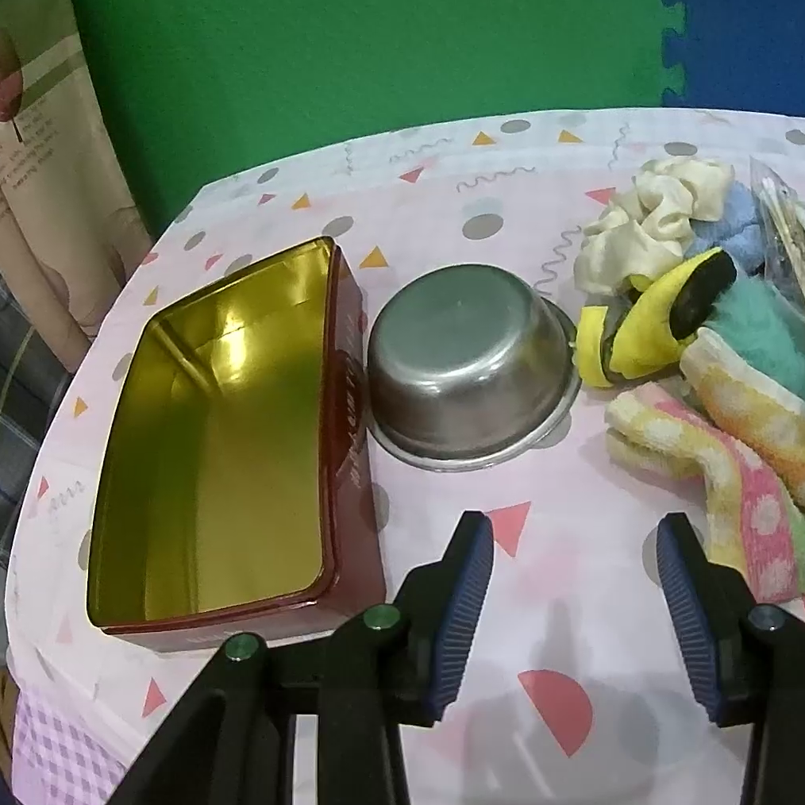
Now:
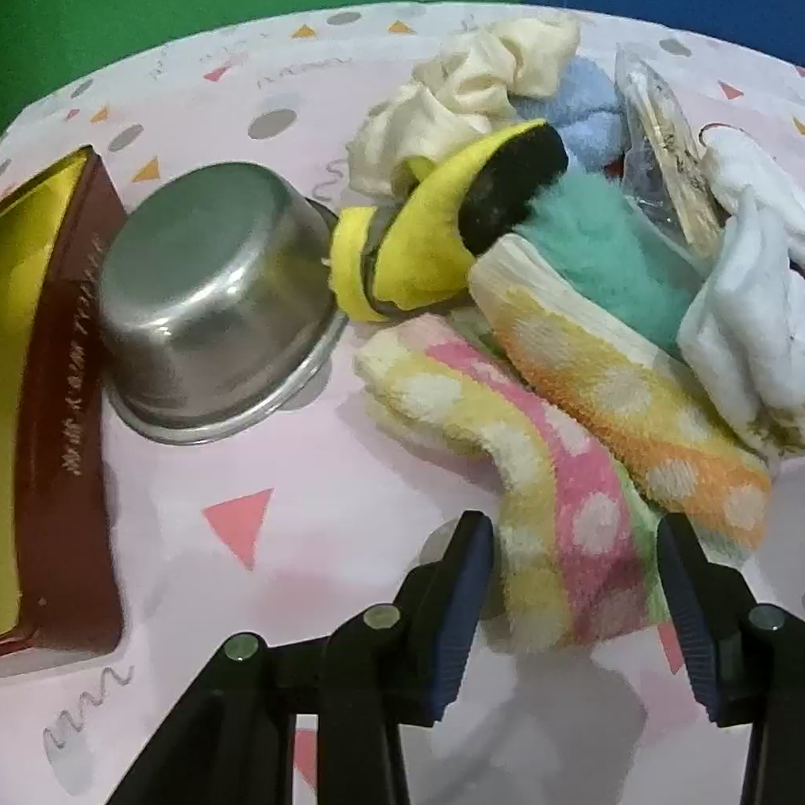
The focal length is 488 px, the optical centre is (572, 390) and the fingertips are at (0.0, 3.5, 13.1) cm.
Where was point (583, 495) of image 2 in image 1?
[758, 496]
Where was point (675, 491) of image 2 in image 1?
out of view
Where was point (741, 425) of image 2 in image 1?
out of view
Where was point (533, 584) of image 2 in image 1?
[727, 555]
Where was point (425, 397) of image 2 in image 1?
[660, 434]
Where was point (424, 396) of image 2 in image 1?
[659, 433]
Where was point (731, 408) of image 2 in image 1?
out of view
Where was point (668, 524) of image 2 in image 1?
out of view
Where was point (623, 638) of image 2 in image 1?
[783, 599]
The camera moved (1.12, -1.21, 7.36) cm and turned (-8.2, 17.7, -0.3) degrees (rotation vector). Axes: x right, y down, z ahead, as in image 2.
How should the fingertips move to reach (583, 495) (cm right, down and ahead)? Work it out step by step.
In image 1: (758, 496)
Lens distortion: too large to triangulate
Depth by eye ≈ 12.2 cm
Right of the camera = (x − centre x) × depth / focal length = (583 − 572) × 12.2 / 488 = 0.3 cm
Down from the camera = (y − centre y) × depth / focal length = (495 − 390) × 12.2 / 488 = 2.6 cm
From the fingertips = (right, down, depth) − fingertips = (0.3, 2.6, 12.2) − (0.0, 3.5, 13.1) = (0.3, -0.9, -0.9) cm
Between the fingers? maybe
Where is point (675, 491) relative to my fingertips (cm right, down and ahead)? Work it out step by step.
In image 1: out of view, so can't triangulate
Depth by eye ≈ 13.8 cm
Right of the camera ≈ 3.0 cm
Down from the camera ≈ 3.0 cm
From the fingertips = (right, down, depth) − fingertips = (3.0, 3.0, 13.8) − (0.0, 3.5, 13.1) = (3.0, -0.5, 0.7) cm
Between the fingers? maybe
